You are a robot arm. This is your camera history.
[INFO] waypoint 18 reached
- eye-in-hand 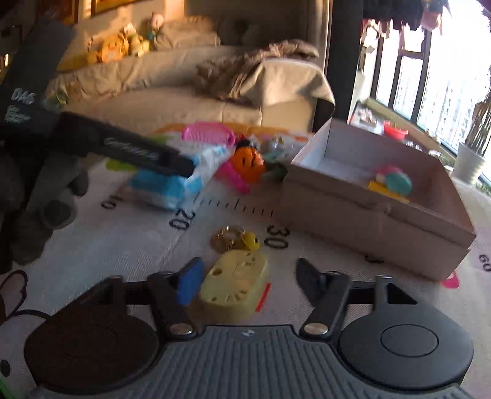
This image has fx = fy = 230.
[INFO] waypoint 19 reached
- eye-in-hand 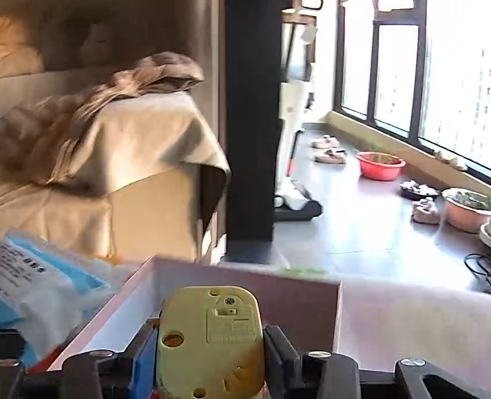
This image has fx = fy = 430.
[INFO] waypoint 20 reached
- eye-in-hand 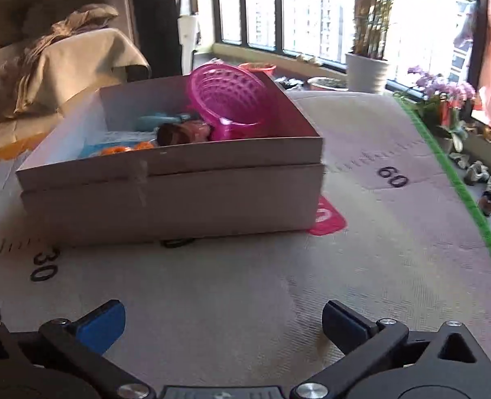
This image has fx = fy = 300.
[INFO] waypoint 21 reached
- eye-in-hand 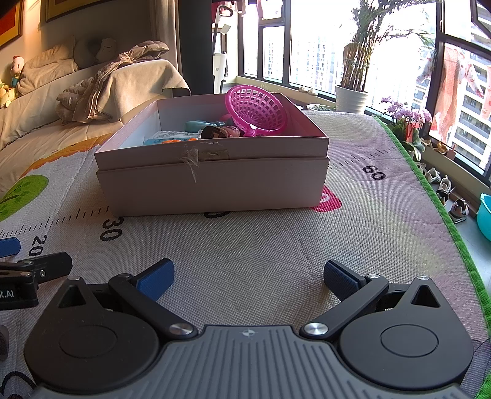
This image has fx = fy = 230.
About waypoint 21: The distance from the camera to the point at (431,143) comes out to 132.5 cm.
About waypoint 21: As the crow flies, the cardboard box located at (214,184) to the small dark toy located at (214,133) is 7.4 cm.
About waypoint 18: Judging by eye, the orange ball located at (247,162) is 28.1 cm from the camera.
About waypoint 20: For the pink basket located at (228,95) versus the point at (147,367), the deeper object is the pink basket located at (228,95).
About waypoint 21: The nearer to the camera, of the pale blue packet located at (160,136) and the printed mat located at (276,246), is the printed mat.
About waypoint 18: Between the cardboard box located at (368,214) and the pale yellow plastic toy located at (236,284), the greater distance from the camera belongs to the cardboard box.
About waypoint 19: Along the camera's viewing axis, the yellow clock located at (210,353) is 11.4 cm out.
